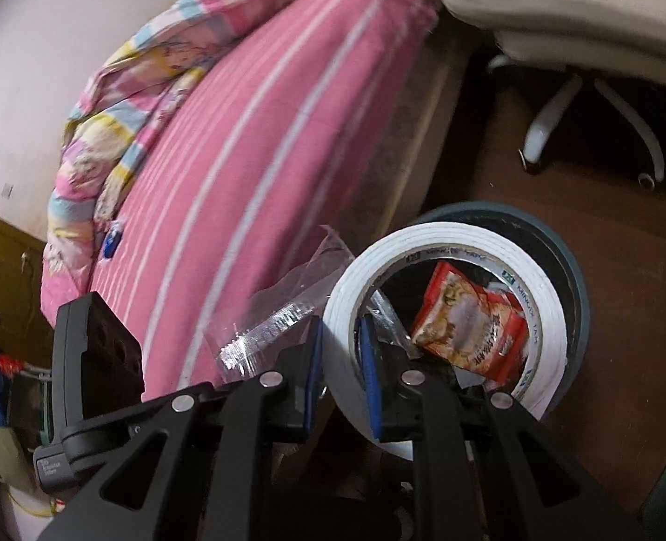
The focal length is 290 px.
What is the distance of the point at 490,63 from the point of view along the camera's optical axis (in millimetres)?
563

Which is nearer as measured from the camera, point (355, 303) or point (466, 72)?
point (355, 303)

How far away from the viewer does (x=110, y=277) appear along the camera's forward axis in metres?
0.465

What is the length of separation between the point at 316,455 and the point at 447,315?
48.6cm

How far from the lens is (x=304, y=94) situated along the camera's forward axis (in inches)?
12.12

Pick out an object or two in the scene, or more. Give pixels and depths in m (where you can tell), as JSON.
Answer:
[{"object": "clear bag", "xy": [289, 301]}, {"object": "red wrapper", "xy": [475, 324], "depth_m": 0.410}, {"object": "pink striped sheet", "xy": [256, 151], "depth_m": 0.303}]

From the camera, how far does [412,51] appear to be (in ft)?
1.203

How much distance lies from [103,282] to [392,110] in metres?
0.681

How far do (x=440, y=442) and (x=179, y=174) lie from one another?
420 millimetres

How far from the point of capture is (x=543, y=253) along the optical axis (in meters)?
0.264

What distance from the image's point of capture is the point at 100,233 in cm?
68.0

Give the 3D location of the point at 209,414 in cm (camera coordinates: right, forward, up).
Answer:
(-3.7, 7.1, -4.3)

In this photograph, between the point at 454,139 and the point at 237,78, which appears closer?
the point at 237,78

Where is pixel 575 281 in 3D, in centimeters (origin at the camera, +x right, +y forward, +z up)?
(24.5, 21.3, -1.5)

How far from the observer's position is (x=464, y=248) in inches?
4.99

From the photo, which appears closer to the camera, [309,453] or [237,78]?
[237,78]

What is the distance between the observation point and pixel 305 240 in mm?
330

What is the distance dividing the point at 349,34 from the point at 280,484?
0.749 meters
